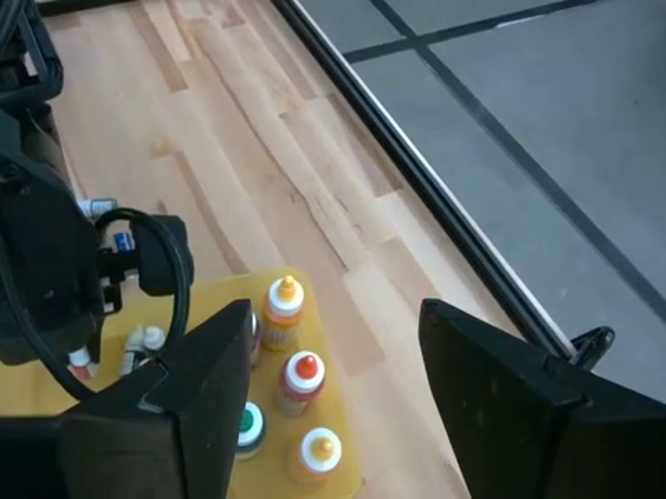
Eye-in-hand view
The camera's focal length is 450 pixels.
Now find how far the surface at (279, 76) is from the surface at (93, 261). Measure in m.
0.465 meters

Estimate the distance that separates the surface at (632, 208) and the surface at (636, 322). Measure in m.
0.495 meters

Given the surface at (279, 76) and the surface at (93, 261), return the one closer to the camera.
the surface at (93, 261)

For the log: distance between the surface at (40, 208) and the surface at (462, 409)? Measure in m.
0.182 meters

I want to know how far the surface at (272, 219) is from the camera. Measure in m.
0.494 meters

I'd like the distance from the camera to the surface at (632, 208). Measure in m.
1.812 meters

